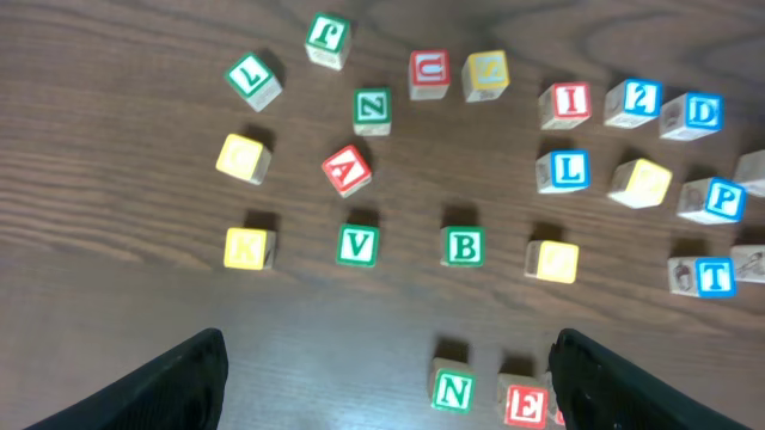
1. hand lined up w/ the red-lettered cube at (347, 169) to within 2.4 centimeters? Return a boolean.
False
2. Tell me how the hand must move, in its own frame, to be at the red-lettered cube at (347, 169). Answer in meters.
Left 0.030 meters, down 0.030 meters, forward 0.220 meters.
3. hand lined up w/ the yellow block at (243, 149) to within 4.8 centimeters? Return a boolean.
False
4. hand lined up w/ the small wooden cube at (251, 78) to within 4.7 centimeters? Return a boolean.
False
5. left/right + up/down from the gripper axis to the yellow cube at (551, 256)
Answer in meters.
Right 0.131 meters, down 0.090 meters.
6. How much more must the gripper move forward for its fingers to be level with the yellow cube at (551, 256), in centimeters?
~18.8 centimeters.
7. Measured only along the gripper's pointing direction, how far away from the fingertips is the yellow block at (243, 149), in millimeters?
~226 millimeters.
